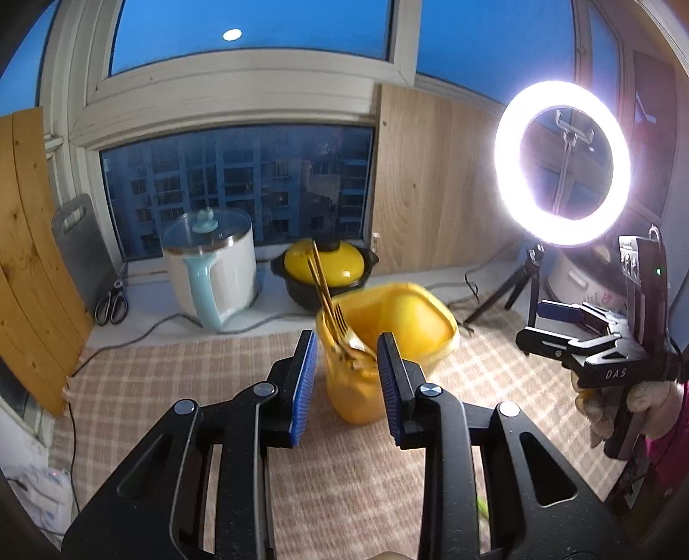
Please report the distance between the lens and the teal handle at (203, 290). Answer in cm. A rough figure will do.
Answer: 34 centimetres
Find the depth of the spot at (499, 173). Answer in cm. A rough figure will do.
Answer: 33 centimetres
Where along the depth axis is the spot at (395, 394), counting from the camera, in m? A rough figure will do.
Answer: 0.08 metres
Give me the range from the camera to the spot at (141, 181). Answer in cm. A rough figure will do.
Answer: 42 centimetres
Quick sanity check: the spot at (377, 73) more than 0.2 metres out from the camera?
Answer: Yes
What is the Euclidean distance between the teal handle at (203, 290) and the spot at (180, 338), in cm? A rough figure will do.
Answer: 13 centimetres
